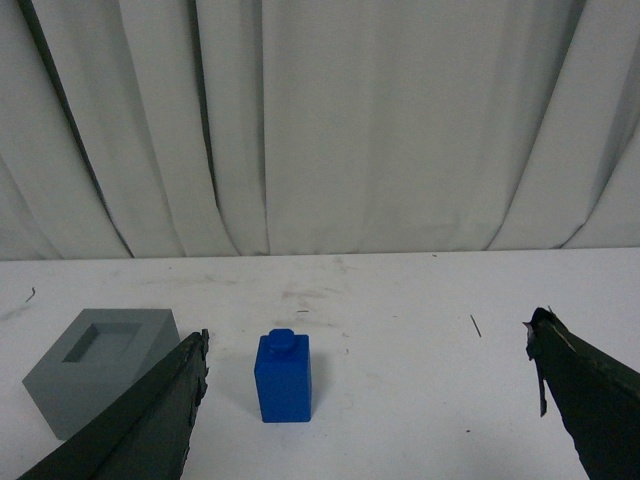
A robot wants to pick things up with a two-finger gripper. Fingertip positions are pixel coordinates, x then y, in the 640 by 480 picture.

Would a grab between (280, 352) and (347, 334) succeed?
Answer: No

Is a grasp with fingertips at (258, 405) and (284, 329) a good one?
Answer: Yes

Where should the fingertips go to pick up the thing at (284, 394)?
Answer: [[246, 363], [321, 362]]

